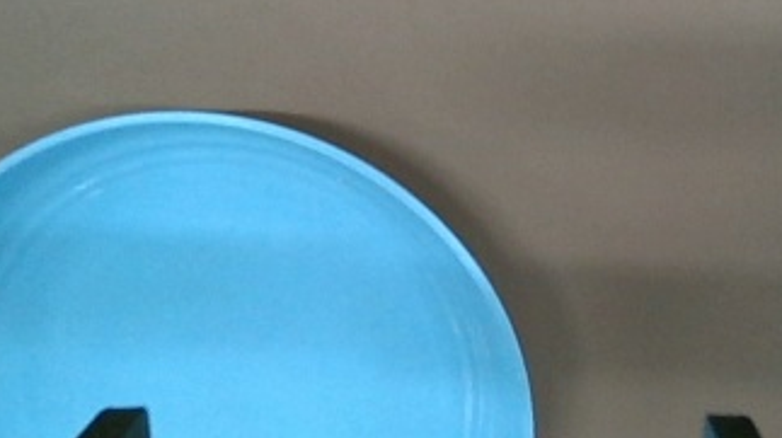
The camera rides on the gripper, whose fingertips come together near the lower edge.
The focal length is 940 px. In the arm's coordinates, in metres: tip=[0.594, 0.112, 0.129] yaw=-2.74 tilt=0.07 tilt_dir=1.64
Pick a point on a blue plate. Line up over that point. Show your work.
Blue plate: at (214, 272)
Where the gripper would land: (464, 238)
Gap right in the image ≈ -0.080 m
Gap up in the image ≈ -0.016 m
Image right, in the arm's axes = (cos(yaw), sin(yaw)) = (cos(-2.74), sin(-2.74)) = (-0.920, -0.391)
Image up, in the arm's axes = (-sin(yaw), cos(yaw)) = (0.391, -0.920)
Move = gap right × image right + gap up × image up = -0.080 × (-0.920, -0.391) + (-0.016) × (0.391, -0.920) = (0.067, 0.046) m
Goal = tip + move = (0.594, 0.112) + (0.067, 0.046) = (0.661, 0.158) m
Length of the move = √(0.067² + 0.046²) = 0.081 m
Lined up to begin with (within 0.02 m)? 0.081 ≥ 0.02, so no
